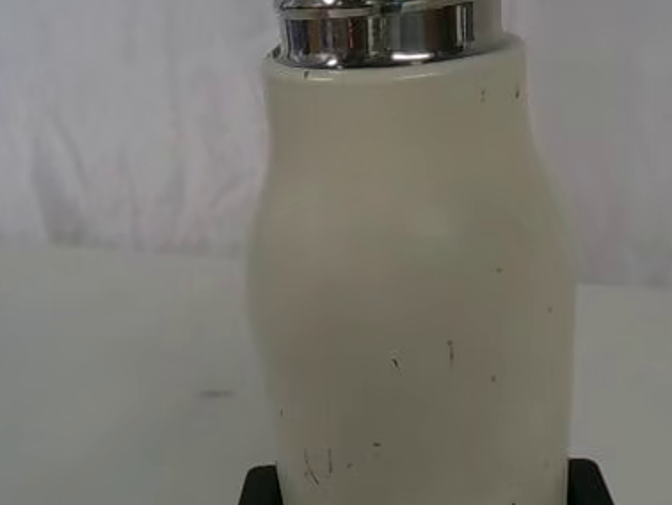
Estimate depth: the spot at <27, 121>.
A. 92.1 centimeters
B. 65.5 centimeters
B
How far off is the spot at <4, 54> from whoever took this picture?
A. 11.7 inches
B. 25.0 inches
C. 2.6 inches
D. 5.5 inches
B
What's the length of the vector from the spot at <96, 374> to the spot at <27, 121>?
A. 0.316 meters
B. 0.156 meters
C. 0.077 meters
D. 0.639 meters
A
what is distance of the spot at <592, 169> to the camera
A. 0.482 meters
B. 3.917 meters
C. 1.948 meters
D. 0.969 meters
A
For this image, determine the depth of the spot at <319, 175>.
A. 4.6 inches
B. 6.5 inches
A
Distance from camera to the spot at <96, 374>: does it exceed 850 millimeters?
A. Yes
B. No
B
